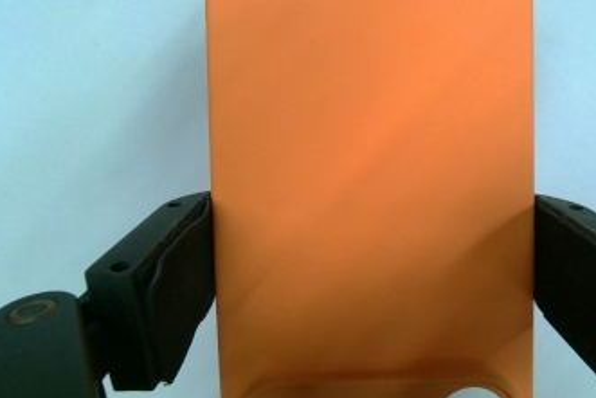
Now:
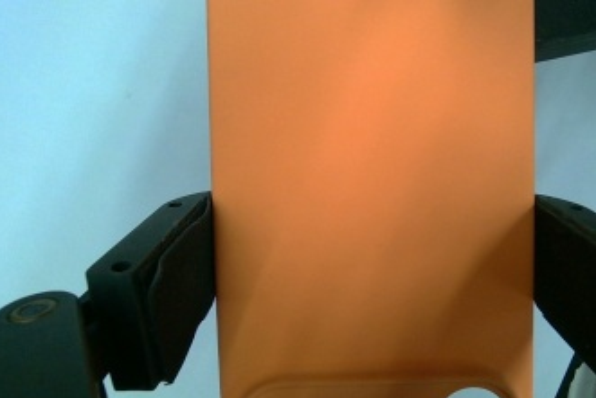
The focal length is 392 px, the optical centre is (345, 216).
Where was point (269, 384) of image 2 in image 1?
moved
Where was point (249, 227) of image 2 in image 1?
moved
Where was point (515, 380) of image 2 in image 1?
moved
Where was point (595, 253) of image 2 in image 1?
on the gripper
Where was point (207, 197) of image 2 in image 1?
on the gripper
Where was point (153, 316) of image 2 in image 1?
on the gripper
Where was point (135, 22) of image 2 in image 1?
out of view
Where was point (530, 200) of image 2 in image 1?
on the gripper
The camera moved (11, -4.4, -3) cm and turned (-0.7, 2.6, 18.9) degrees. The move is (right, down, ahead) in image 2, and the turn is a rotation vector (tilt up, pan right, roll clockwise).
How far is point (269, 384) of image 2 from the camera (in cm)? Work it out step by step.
Match in image 1: it moved, so can't triangulate
Estimated depth ≈ 8.5 cm
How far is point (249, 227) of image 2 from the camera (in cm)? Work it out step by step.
Match in image 1: it moved, so can't triangulate
Estimated depth ≈ 8.3 cm
